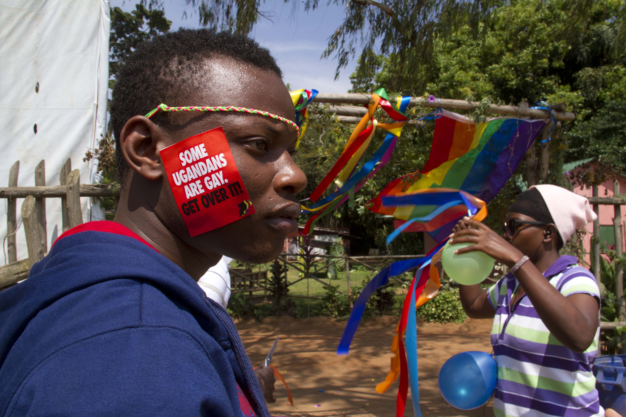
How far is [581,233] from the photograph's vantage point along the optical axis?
229 inches

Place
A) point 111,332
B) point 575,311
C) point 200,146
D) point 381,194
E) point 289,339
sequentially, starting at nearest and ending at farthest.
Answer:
1. point 111,332
2. point 200,146
3. point 575,311
4. point 381,194
5. point 289,339

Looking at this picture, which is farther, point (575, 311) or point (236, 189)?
point (575, 311)

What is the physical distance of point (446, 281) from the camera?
9805 millimetres

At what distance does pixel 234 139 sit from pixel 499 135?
11.6ft

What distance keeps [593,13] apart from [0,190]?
817cm

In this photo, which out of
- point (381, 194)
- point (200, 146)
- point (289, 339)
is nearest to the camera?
point (200, 146)

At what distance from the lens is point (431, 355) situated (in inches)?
270

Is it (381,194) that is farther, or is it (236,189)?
(381,194)

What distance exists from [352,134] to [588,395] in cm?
262

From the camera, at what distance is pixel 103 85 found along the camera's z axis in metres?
5.38

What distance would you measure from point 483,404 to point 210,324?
12.9ft

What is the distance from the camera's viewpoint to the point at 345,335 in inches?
112

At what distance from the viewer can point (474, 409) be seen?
4695 mm

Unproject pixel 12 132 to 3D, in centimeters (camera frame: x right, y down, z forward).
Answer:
(-355, -90, 485)

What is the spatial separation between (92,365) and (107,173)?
5133 mm

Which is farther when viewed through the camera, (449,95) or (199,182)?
(449,95)

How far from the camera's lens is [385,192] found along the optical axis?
3.57m

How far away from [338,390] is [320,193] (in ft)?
10.4

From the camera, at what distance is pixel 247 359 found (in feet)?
2.96

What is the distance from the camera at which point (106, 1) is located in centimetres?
539

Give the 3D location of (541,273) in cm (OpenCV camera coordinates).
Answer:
(117, 33, 210)

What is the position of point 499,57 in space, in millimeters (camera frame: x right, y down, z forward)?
(7265, -5887, 15969)
